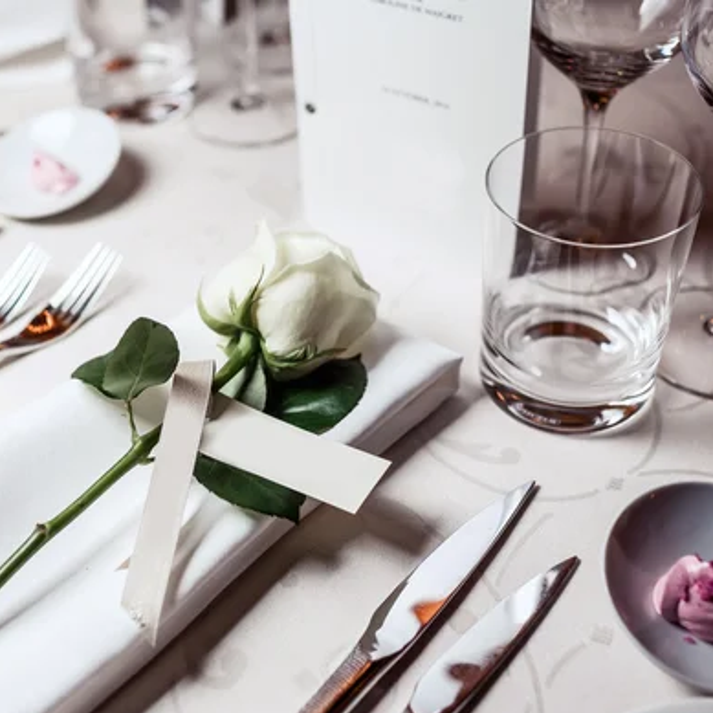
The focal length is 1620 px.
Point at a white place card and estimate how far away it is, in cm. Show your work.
Pixel: (292, 455)
Edge pixels: (208, 424), (372, 486)
Span in pixels = √((372 − 208)² + (486 − 424)²) = 175 px
Physical span ≈ 6.2 cm
Depth = focal length × physical span / span in pixels = 1620 × 6.2 / 175 = 57.4 cm
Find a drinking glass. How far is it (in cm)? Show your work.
Pixel: (587, 305)
Edge pixels: (554, 429), (609, 132)
Span in pixels = √((609 − 554)² + (429 − 132)²) = 302 px
Physical span ≈ 11.7 cm
Depth = focal length × physical span / span in pixels = 1620 × 11.7 / 302 = 62.8 cm
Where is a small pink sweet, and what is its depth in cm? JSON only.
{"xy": [704, 600], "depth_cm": 53.2}
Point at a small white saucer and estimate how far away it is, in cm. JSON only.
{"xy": [63, 145], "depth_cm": 78.4}
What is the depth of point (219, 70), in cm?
88.2
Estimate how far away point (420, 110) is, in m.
0.66
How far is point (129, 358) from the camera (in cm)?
58.5
